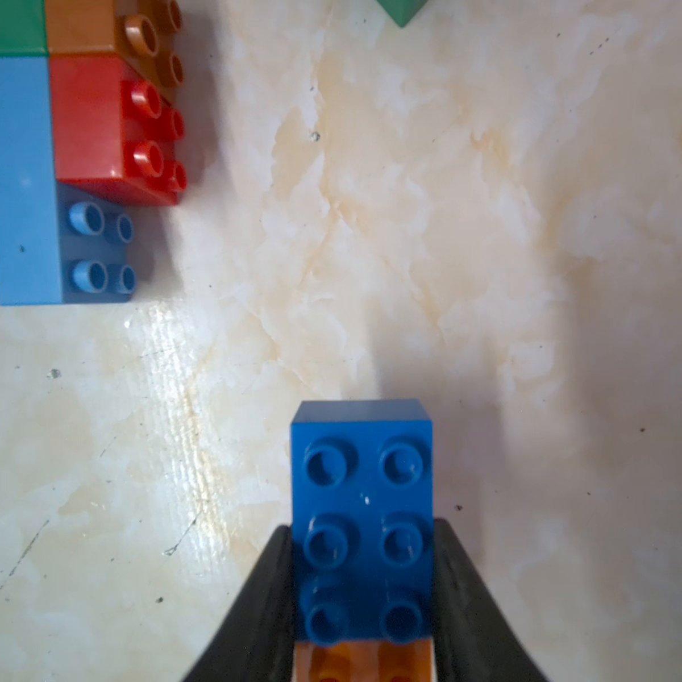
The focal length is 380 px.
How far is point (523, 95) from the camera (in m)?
0.141
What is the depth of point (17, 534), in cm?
14.2
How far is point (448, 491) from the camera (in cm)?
14.8
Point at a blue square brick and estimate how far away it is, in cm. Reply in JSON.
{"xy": [360, 444], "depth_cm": 8.4}
